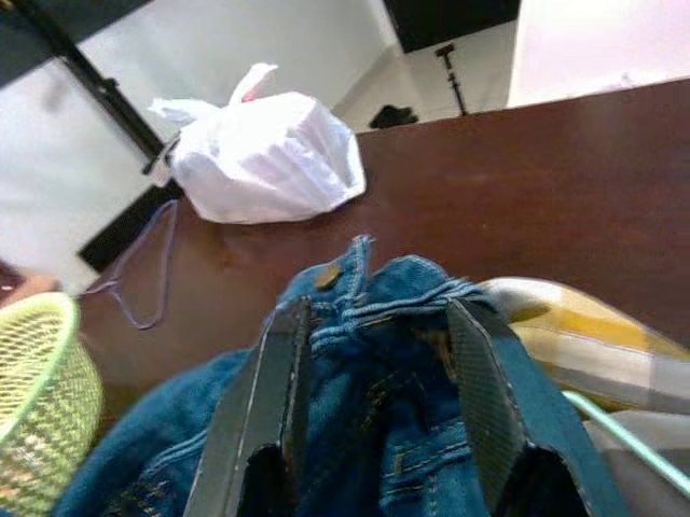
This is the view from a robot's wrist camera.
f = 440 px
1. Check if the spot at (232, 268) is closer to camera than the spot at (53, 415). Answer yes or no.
no
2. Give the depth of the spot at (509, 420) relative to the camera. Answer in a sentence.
It's about 69 millimeters away.
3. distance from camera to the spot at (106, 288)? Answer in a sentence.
The depth is 631 millimeters.
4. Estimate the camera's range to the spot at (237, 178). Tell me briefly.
About 456 millimeters.
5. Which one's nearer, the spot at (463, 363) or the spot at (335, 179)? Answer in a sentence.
The spot at (463, 363) is nearer.
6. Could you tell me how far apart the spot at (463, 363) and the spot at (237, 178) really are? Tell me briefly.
399 millimeters
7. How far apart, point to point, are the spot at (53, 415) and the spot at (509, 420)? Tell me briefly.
roughly 394 millimeters
